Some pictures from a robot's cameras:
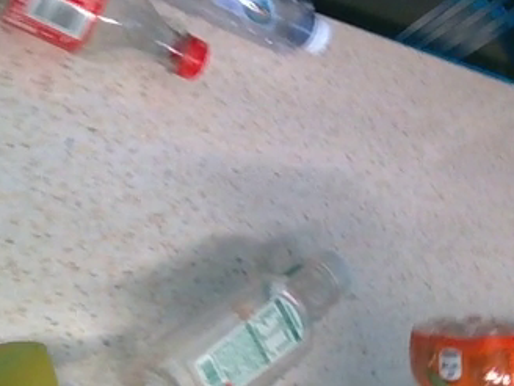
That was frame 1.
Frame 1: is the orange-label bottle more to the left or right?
Right.
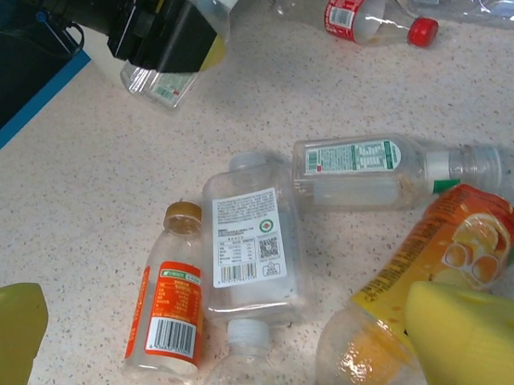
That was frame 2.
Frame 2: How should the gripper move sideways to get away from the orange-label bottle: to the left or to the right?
Right.
